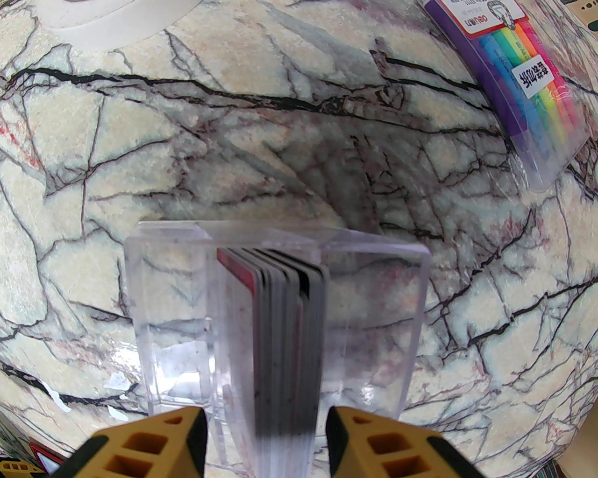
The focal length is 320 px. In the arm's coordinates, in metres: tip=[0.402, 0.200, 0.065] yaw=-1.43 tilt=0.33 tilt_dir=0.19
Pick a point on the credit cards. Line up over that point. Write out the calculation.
Credit cards: at (280, 326)
Spot straight below the gripper: (277, 397)
Gap right in the image ~ 0.001 m
Gap up in the image ~ 0.028 m
Image right, in the arm's axes = (cos(yaw), sin(yaw)) = (cos(-1.43), sin(-1.43)) = (0.140, -0.990)
Image up, in the arm's axes = (-sin(yaw), cos(yaw)) = (0.990, 0.140)
Move = gap right * image right + gap up * image up = 0.001 * (0.140, -0.990) + 0.028 * (0.990, 0.140) = (0.028, 0.003) m
Goal = tip + move = (0.402, 0.200) + (0.028, 0.003) = (0.430, 0.203) m
Distance to move = sqrt(0.028**2 + 0.003**2) = 0.028 m
Lined up already (within 0.02 m)? 0.028 >= 0.02, so no
